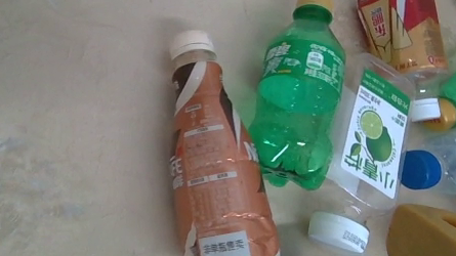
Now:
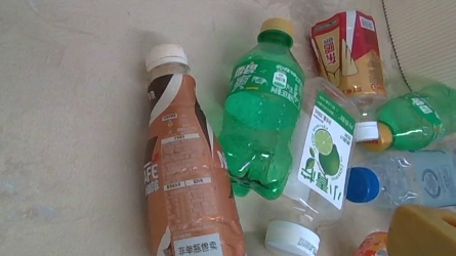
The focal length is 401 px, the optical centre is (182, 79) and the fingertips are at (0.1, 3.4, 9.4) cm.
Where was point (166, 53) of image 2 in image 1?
[189, 40]
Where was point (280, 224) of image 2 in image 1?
[323, 216]
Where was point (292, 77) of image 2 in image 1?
[330, 56]
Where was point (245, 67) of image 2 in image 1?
[277, 48]
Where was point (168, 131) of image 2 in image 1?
[191, 123]
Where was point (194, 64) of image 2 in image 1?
[223, 48]
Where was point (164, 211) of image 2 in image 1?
[189, 207]
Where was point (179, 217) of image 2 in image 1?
[204, 213]
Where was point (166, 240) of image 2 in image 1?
[192, 237]
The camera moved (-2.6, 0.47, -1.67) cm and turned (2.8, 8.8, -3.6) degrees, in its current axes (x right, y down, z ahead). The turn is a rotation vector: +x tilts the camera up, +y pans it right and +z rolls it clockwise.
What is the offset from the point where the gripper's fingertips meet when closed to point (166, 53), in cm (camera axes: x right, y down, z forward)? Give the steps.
Same point in image 1: (189, 40)
Lens distortion: small
With the camera's turn undone = (189, 40) rotated by (-2.8, -8.8, 3.6) degrees = (129, 58)
Disparity in x = 129 − 166 = -37 px
Pixels from centre = 129 − 182 = -53 px
Depth = (focal length × move right − pixels from centre × move ahead) ÷ disparity = (401 × (-2.6) − (-53) × (-1.67)) ÷ (-37) = (-1042.6 − 88.51) ÷ (-37) = -1131.11 ÷ (-37) = 30.6 cm
Right of the camera = (x − centre x) × depth ÷ focal length = (166 − 182) × 30.6 ÷ 401 = -1.2 cm
Down from the camera = (y − centre y) × depth ÷ focal length = (53 − 79) × 30.6 ÷ 401 = -2.0 cm
From the fingertips = (right, down, depth) − fingertips = (-1.2, -2.0, 30.6) − (0.1, 3.4, 9.4) = (-1.3, -5.4, 21.2) cm
Between the fingers? no
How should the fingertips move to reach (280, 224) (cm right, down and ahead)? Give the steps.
Same point in image 1: (323, 216)
Lens distortion: small
With the camera's turn undone = (323, 216) rotated by (-2.8, -8.8, 3.6) degrees = (250, 239)
Disparity in x = 250 − 280 = -30 px
Pixels from centre = 250 − 182 = 68 px
Depth = (focal length × move right − pixels from centre × move ahead) ÷ disparity = (401 × (-2.6) − 68 × (-1.67)) ÷ (-30) = (-1042.6 − (-113.56)) ÷ (-30) = -929.04 ÷ (-30) = 31.0 cm
Right of the camera = (x − centre x) × depth ÷ focal length = (280 − 182) × 31.0 ÷ 401 = 7.6 cm
Down from the camera = (y − centre y) × depth ÷ focal length = (224 − 79) × 31.0 ÷ 401 = 11.2 cm
From the fingertips = (right, down, depth) − fingertips = (7.6, 11.2, 31.0) − (0.1, 3.4, 9.4) = (7.5, 7.8, 21.6) cm
Between the fingers? no
